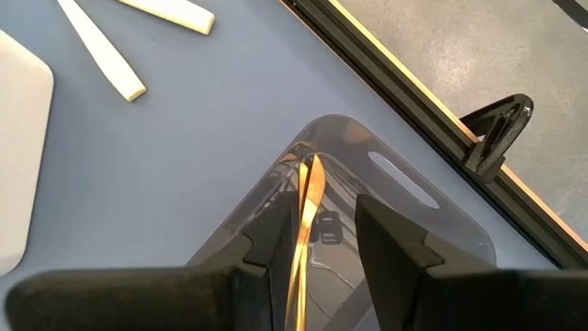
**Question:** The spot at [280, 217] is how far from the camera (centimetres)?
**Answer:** About 8 cm.

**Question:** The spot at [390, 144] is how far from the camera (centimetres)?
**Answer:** About 26 cm.

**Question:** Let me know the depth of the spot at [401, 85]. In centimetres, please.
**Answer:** About 25 cm.

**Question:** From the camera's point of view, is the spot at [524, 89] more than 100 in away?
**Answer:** No.

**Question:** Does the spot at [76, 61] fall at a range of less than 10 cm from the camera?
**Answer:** No.

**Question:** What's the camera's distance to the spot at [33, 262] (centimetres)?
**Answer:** About 24 cm.

